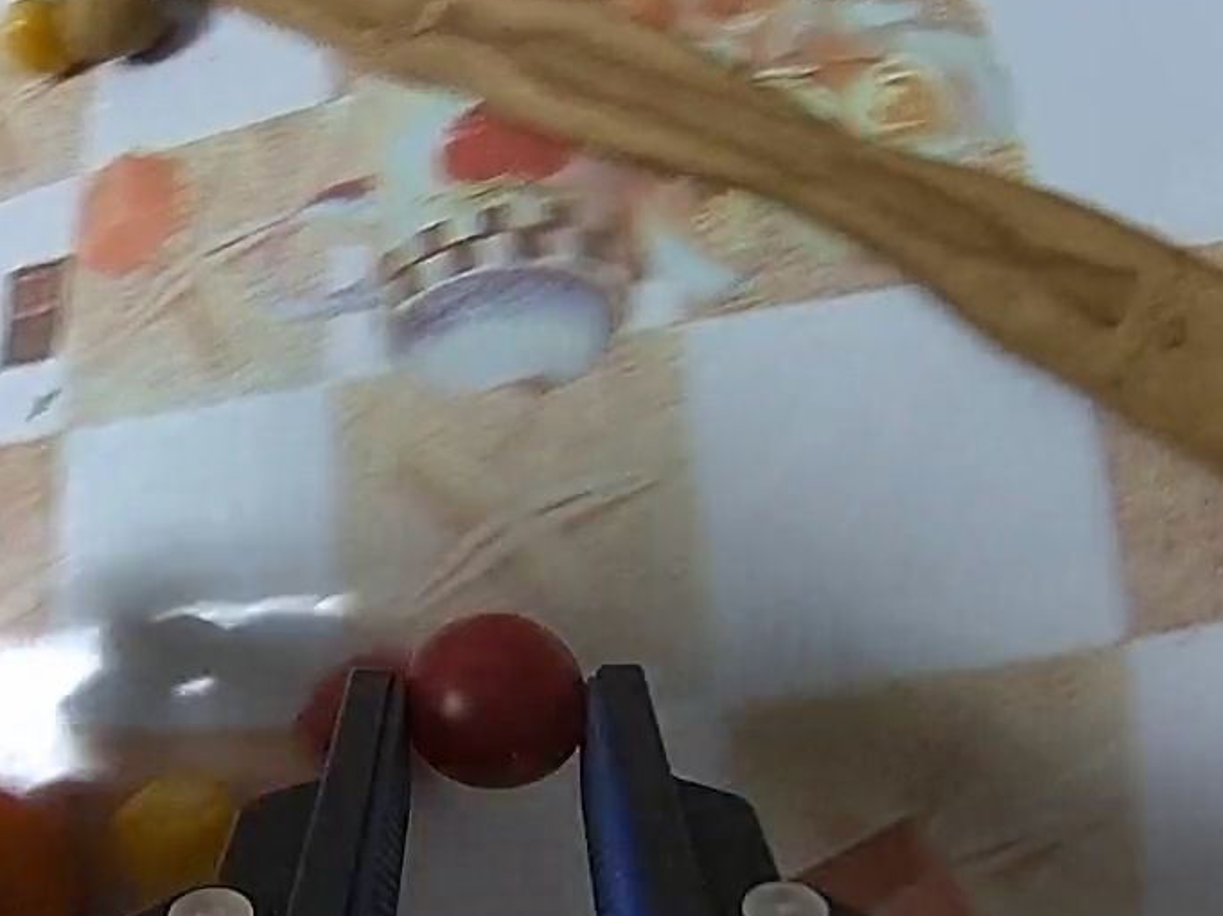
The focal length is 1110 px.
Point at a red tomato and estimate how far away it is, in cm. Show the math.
Location: (491, 695)
Edges: (453, 620), (525, 784)
Span in the image = √((525 − 453)² + (784 − 620)²) = 179 px
Physical span ≈ 2.0 cm
Distance = focal length × physical span ÷ span in the image = 1110 × 2.0 ÷ 179 = 12.4 cm
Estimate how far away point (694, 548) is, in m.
0.176
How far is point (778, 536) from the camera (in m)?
0.172
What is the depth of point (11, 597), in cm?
22.0
